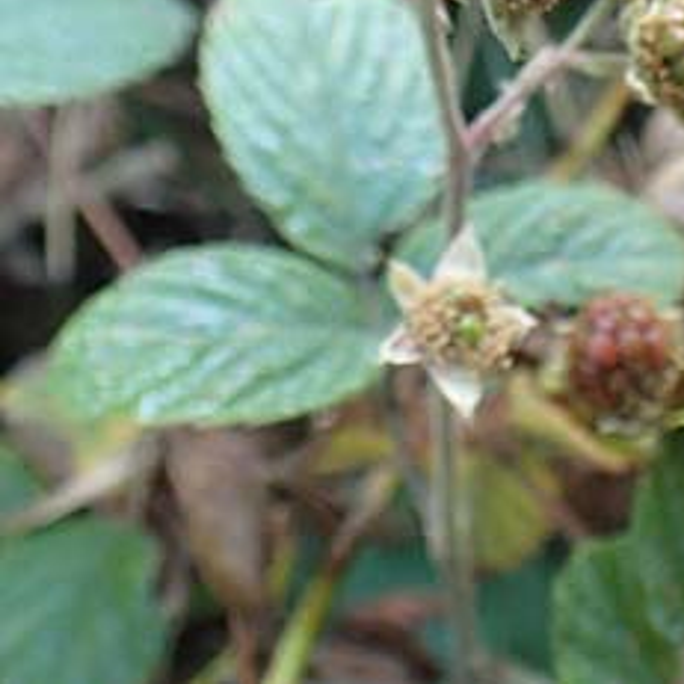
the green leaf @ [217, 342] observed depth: 30.2 centimetres
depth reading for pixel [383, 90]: 32.7 centimetres
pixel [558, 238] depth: 31.6 centimetres
